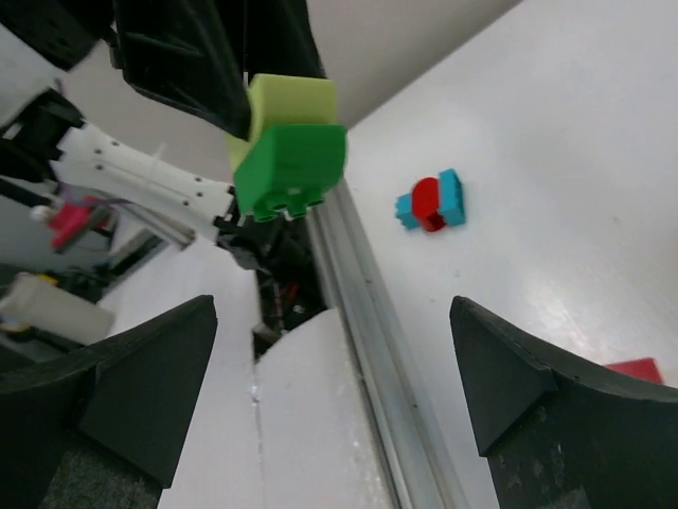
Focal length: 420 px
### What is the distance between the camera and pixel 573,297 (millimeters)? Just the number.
377

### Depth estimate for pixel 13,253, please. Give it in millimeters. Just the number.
2467

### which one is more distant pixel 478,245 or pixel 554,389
pixel 478,245

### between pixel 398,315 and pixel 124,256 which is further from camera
pixel 124,256

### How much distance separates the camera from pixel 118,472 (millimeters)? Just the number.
87

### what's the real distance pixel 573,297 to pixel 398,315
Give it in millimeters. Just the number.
182

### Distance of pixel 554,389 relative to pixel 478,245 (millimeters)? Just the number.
407

